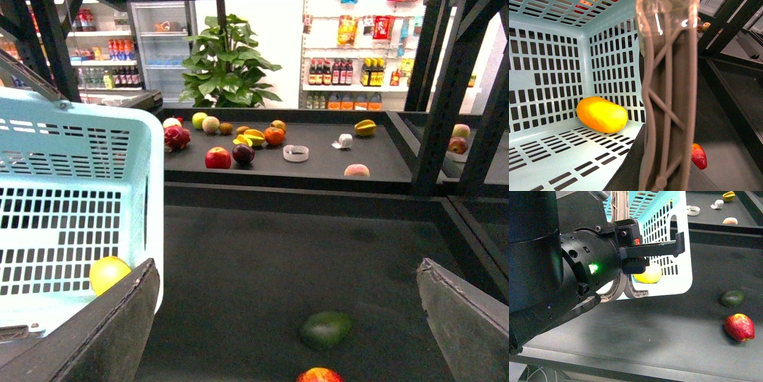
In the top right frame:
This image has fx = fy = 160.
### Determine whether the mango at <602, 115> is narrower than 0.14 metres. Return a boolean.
true

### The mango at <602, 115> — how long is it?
around 0.100 metres

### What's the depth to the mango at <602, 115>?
around 0.282 metres

